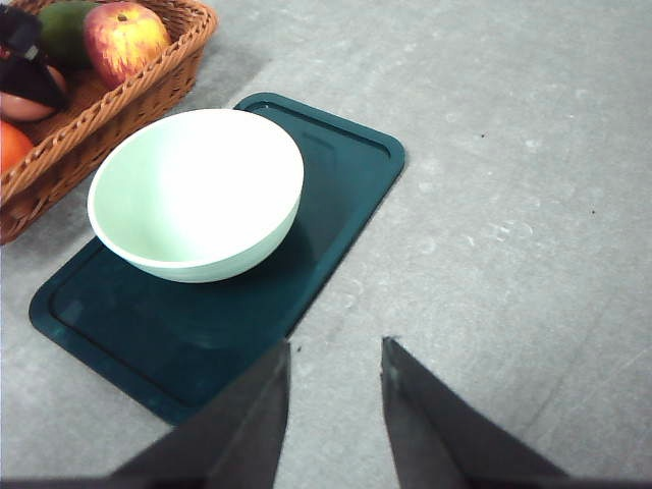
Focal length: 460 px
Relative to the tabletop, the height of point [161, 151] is 5.2 cm.
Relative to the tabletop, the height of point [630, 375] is 0.0 cm.
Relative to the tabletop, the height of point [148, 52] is 5.7 cm.
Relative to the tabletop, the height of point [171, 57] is 6.2 cm.
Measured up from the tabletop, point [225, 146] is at 4.6 cm.
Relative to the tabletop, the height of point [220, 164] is 3.4 cm.
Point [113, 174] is 6.2 cm above the tabletop.
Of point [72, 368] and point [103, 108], point [72, 368] is lower.
